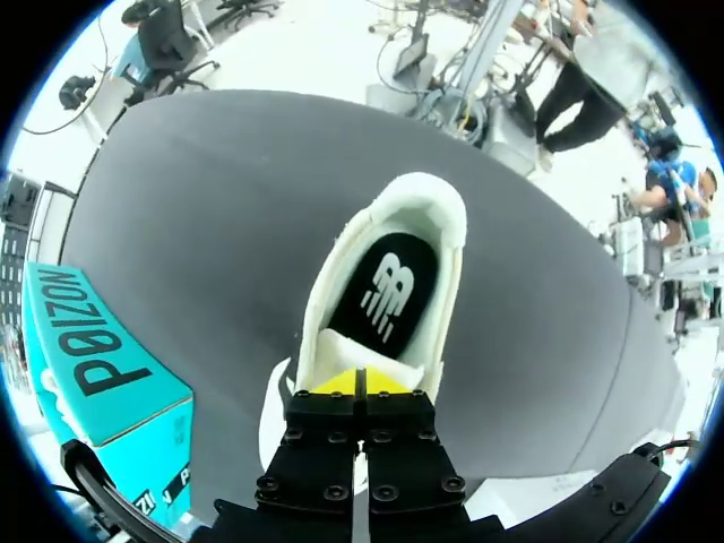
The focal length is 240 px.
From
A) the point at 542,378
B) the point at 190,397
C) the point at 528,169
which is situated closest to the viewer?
the point at 190,397

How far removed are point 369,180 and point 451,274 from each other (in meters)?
0.14

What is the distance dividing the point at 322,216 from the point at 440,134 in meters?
0.17

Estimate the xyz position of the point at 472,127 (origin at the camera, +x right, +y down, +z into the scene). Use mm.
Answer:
(478, -668, 823)

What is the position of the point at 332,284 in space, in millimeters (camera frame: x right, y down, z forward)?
(-18, 4, 134)

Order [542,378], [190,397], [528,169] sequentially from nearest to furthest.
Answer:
[190,397], [542,378], [528,169]

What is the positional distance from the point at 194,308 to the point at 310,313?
0.17 m

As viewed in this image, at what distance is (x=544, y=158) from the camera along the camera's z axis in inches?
41.14

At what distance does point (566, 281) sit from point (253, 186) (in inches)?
15.06

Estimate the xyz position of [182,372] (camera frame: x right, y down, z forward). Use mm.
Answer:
(-208, 108, 200)

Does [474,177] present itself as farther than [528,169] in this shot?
No

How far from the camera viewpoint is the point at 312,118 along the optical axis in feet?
0.75

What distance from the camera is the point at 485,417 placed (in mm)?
204

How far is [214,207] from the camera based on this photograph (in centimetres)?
21.7

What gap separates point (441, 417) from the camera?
203mm

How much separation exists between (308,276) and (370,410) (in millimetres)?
152

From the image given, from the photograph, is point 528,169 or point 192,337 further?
point 528,169

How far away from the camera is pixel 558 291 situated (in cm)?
21.8

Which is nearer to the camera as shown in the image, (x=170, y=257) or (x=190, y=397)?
(x=190, y=397)

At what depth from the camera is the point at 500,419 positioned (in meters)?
0.20

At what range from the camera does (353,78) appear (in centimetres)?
109.1

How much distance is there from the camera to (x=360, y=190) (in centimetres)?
22.1

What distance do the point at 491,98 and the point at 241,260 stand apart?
1217 millimetres
